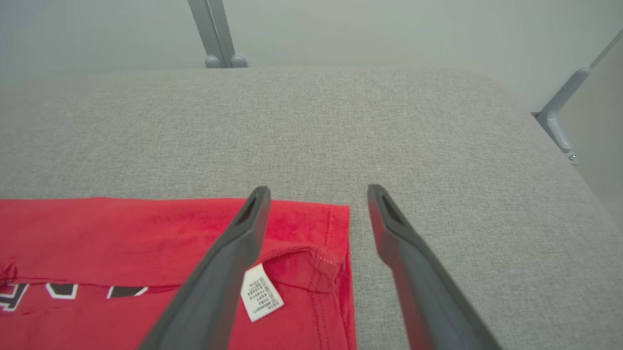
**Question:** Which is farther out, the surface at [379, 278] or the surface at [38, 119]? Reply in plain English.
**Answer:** Checking the surface at [379, 278] against the surface at [38, 119], the farther from the camera turns out to be the surface at [38, 119].

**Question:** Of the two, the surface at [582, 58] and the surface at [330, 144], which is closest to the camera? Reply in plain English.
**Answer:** Measured from the camera, the closer of the surface at [582, 58] and the surface at [330, 144] is the surface at [330, 144].

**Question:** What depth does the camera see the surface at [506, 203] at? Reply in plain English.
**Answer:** From the viewpoint of this photo, the surface at [506, 203] is 0.233 meters away.

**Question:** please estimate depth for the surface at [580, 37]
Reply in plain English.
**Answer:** The z-distance from the camera to the surface at [580, 37] is 0.566 meters.

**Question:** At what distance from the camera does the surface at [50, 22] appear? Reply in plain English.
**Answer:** The depth of the surface at [50, 22] is 0.551 meters.

